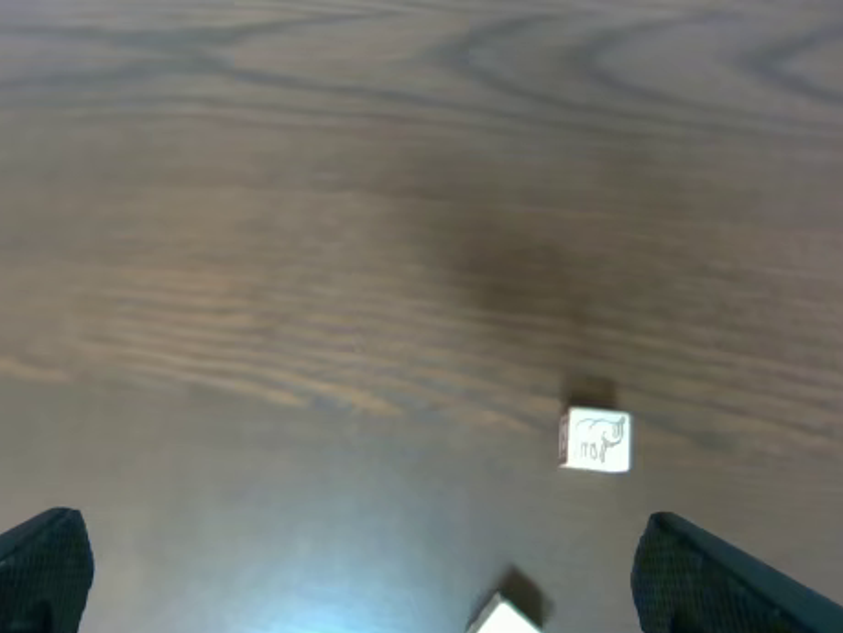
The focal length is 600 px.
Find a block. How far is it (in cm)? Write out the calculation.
Location: (594, 428)
Endpoints: (562, 437), (631, 442)
Apparent size = sqrt((631 - 562)^2 + (442 - 437)^2) = 69 px
True size: about 3.5 cm
Depth = focal length * true size / apparent size = 600 * 3.5 / 69 = 30.4 cm
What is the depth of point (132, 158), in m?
0.428
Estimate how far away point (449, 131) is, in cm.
39.7
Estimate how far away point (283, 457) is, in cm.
35.9
